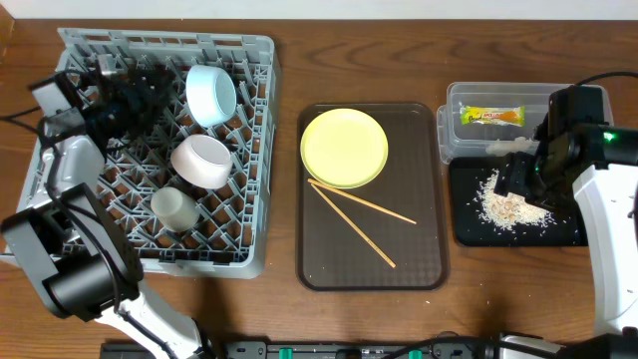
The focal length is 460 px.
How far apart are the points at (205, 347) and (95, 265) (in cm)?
28.0
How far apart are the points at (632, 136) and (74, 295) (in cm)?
62.7
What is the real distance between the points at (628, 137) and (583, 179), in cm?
6.8
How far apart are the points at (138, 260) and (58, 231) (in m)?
0.092
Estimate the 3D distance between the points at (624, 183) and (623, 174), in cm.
1.2
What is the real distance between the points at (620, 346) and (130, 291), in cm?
48.8
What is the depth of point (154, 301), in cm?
60.5
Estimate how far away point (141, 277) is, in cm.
52.3
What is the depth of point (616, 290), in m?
0.424
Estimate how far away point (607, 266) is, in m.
0.445
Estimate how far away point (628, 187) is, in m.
0.466
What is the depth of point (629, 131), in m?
0.503
